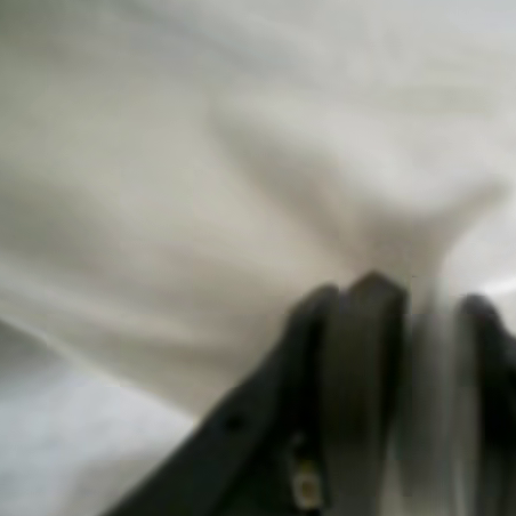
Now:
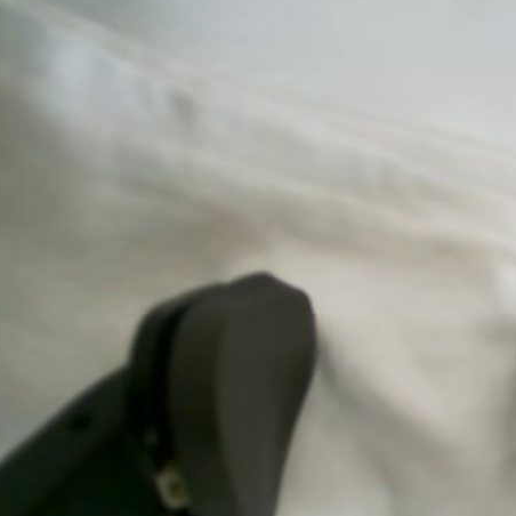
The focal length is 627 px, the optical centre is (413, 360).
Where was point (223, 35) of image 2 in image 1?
out of view
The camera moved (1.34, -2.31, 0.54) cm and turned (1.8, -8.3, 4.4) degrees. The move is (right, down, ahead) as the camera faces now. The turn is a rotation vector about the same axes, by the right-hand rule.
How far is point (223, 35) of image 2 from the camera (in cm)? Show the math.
In image 1: out of view, so can't triangulate
Depth by eye ≈ 13.3 cm
